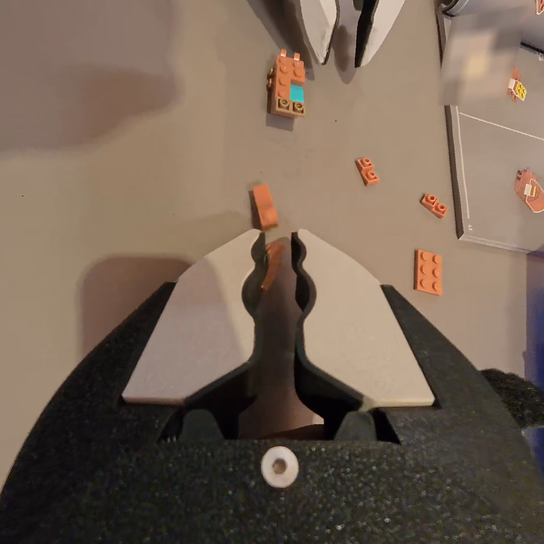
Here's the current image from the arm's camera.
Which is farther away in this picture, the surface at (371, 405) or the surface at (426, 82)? The surface at (426, 82)
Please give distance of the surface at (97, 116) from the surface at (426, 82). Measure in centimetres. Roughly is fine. 21 centimeters
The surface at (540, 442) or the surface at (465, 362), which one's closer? The surface at (465, 362)
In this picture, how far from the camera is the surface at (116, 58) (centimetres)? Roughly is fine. 16 centimeters
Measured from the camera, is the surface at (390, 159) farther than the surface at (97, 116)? Yes
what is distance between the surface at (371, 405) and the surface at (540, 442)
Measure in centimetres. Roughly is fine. 18 centimeters
